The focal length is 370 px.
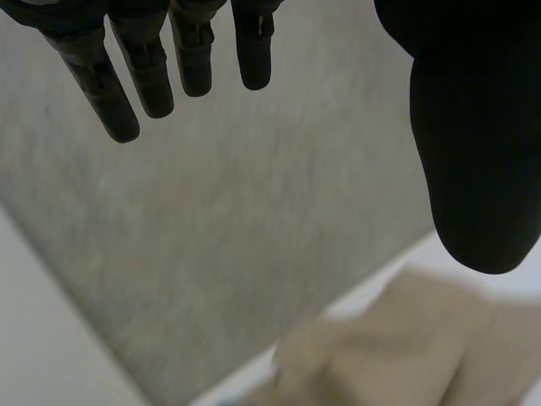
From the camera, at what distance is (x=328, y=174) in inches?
22.71

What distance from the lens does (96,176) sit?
1.680 feet

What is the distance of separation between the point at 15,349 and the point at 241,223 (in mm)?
316

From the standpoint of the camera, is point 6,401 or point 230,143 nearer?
point 6,401

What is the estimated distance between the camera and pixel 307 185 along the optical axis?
1.873 ft

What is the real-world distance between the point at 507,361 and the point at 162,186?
44.7 centimetres

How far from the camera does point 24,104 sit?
1.615 feet

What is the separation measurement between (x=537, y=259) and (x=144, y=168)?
50.0 cm

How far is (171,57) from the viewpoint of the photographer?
0.526 meters

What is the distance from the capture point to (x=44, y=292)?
46.4 cm

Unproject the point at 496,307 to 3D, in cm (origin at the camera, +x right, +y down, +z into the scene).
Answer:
(20.7, 9.6, 33.3)

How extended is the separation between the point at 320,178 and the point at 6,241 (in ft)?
1.456

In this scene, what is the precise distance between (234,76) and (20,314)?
1.369ft

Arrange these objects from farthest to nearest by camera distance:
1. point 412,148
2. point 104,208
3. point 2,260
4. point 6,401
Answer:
point 412,148 > point 104,208 > point 2,260 > point 6,401

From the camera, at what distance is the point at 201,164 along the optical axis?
1.769 feet

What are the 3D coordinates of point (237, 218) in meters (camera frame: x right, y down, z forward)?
(-0.049, 0.023, 0.552)

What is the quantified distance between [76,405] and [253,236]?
1.008 feet

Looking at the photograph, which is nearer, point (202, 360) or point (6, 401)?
point (6, 401)

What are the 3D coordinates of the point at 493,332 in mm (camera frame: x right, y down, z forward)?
(189, 111, 309)

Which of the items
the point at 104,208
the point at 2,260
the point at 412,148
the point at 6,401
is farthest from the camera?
the point at 412,148

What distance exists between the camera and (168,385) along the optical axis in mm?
538

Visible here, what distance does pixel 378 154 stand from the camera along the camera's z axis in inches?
23.32

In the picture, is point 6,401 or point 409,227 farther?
point 409,227
